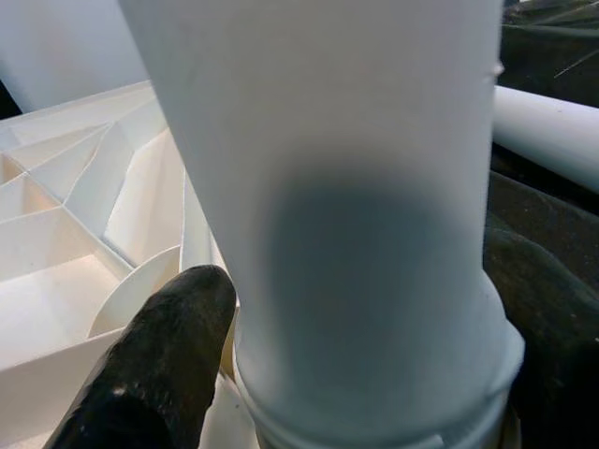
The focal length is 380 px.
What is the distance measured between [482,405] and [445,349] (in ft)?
0.041

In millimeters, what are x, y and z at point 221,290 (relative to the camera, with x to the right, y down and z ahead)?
(-17, 15, 82)

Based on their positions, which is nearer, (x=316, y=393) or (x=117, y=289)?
(x=316, y=393)

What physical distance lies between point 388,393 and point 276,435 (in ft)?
0.075

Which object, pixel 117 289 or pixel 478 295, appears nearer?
pixel 478 295

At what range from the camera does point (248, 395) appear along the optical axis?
0.231 feet

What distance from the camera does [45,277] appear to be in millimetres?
179

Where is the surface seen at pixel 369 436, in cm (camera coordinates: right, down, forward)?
(1.1, 3.4, 5.9)

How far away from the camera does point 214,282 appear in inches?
3.28

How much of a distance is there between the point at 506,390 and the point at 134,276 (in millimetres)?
110

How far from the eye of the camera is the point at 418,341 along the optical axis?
2.22 inches

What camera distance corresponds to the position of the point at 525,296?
0.064 m

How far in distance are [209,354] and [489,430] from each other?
1.94 inches

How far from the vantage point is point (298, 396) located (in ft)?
0.204

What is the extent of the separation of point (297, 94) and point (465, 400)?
5.4 centimetres

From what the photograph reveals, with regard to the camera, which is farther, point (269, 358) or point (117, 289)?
point (117, 289)

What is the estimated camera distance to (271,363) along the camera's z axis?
64 mm

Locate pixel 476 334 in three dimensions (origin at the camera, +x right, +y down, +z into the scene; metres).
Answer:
(0.029, 0.019, 0.061)

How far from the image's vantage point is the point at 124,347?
62 millimetres

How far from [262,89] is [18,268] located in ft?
0.633

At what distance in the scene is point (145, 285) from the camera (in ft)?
0.417
